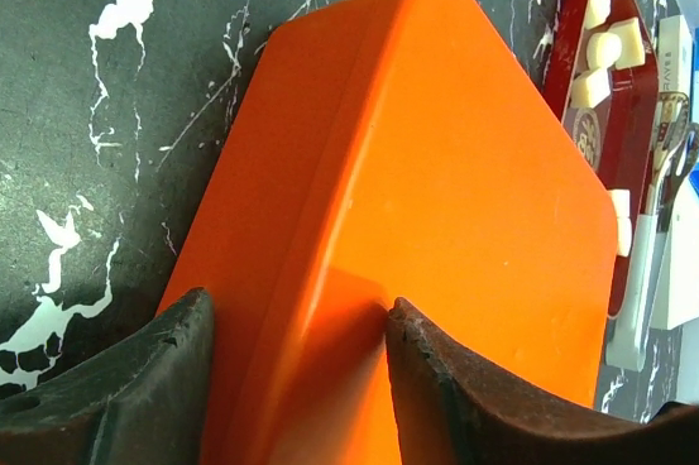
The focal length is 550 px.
TCP to the orange compartmented box near x=406, y=185 along tool axis - 2.4 centimetres.
the dark red tray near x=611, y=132 horizontal side vs hand - Right.
lateral correction for the orange compartmented box near x=406, y=185 - Right.
the dark red tray range from camera - 44.7 centimetres.
